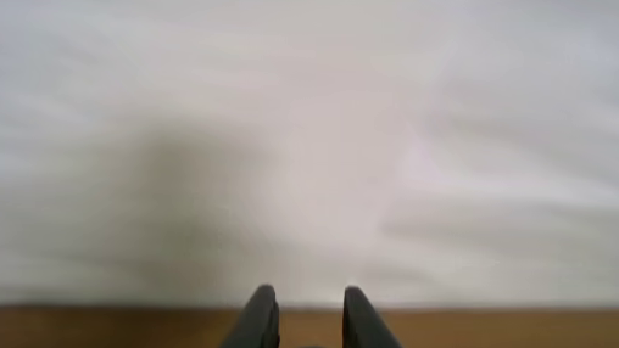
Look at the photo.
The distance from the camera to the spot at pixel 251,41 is 11.0in.
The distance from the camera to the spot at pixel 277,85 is 12.0in.
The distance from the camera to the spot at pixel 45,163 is 13.3in.
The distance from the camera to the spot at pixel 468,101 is 12.9in.
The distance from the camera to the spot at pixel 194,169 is 14.0in.
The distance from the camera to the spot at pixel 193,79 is 11.6in.
